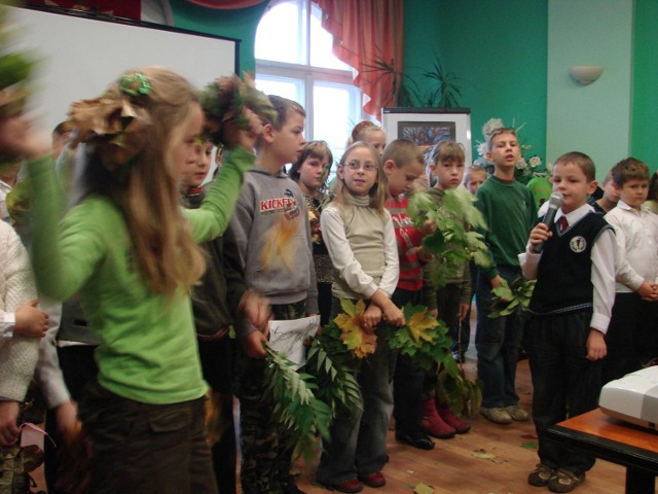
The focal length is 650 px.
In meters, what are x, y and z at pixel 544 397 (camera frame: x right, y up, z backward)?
(0.91, -0.64, -2.76)

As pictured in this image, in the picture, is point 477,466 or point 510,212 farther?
point 510,212

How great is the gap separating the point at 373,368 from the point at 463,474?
65cm

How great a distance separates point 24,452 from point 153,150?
4.48 feet

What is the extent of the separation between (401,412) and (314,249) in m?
0.94

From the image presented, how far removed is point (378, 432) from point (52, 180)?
84.5 inches

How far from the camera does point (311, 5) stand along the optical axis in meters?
6.84

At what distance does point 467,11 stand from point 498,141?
15.0ft

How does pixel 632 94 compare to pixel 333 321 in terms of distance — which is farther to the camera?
pixel 632 94

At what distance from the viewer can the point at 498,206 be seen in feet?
12.0

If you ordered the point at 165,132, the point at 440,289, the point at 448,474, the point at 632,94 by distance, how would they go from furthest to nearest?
the point at 632,94 > the point at 440,289 > the point at 448,474 > the point at 165,132

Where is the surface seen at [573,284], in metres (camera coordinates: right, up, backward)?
(1.00, -0.15, -2.67)

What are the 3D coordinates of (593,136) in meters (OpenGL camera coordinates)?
(2.63, 1.10, -6.48)

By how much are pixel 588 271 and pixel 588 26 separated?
4.79 meters

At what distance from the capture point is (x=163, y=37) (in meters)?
5.24

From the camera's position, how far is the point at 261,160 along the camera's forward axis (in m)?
2.44

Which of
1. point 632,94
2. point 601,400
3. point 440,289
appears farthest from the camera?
point 632,94

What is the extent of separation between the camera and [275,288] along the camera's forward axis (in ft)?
7.63

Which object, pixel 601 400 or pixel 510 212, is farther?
pixel 510 212

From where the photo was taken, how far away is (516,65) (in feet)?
23.6

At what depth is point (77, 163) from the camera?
1279 mm

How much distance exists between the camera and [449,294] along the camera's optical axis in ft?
11.3

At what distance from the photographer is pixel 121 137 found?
3.95 feet
